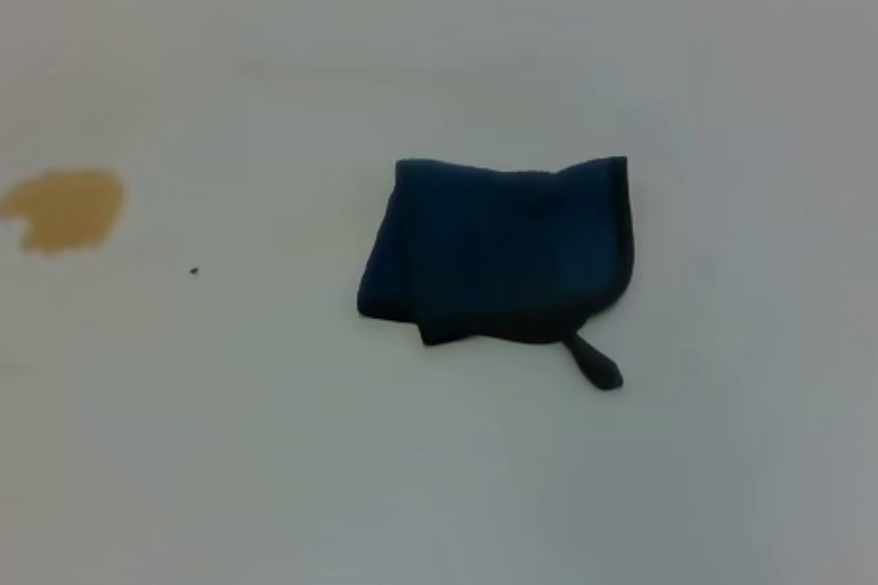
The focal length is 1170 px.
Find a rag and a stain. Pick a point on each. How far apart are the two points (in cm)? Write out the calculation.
Rag: pixel (500, 250), depth ~ 57.9 cm
Stain: pixel (62, 205), depth ~ 64.0 cm
Gap across the image ~ 23.6 cm
Depth gap = 64.0 - 57.9 = 6.1 cm
Total distance = sqrt(gap across the image**2 + depth gap**2) = sqrt(23.6**2 + 6.1**2) = 24.4 cm
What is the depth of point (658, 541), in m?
0.507
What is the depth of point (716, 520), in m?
0.511
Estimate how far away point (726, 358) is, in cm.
55.8
